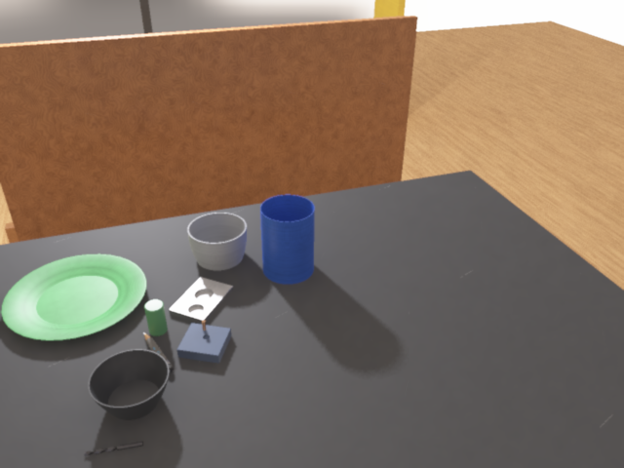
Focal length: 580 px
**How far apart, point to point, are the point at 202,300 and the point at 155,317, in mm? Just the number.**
96

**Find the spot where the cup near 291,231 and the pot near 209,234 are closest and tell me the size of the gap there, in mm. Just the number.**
34

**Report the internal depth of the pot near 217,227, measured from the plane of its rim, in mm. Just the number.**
59

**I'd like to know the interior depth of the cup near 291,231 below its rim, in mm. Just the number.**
121

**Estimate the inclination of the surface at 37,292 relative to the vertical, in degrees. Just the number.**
72

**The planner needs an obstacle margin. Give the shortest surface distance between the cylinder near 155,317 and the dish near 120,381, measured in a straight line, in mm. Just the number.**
72

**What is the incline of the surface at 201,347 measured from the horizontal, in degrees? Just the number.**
1

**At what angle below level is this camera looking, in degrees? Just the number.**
33

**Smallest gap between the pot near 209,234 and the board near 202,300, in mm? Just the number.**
30

